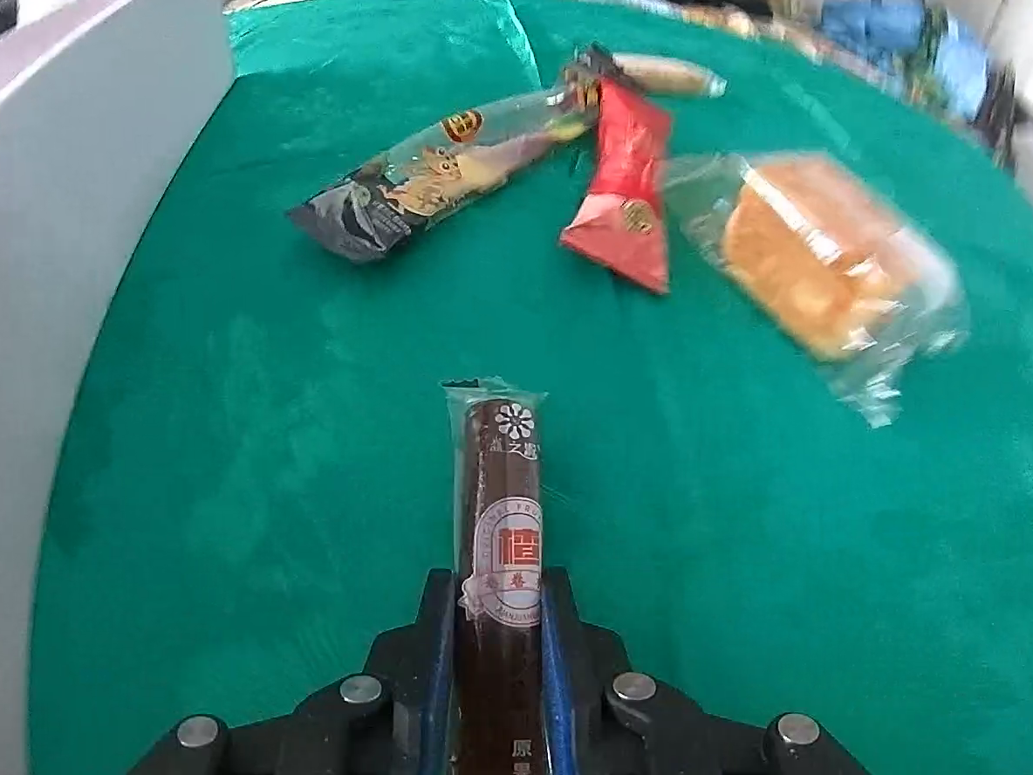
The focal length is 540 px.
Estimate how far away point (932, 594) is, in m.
0.14
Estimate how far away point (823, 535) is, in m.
0.14
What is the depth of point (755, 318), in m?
0.18
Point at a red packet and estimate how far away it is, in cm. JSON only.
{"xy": [620, 232], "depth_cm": 17.6}
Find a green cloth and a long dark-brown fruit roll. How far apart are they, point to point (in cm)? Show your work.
Green cloth: pixel (252, 508), depth ≈ 13.6 cm
Long dark-brown fruit roll: pixel (499, 751), depth ≈ 8.8 cm
Gap in the image plane ≈ 7.8 cm
Depth gap = 13.6 - 8.8 = 4.8 cm
Straight-line distance = sqrt(gap in the image plane^2 + depth gap^2) = sqrt(7.8^2 + 4.8^2) = 9.2 cm
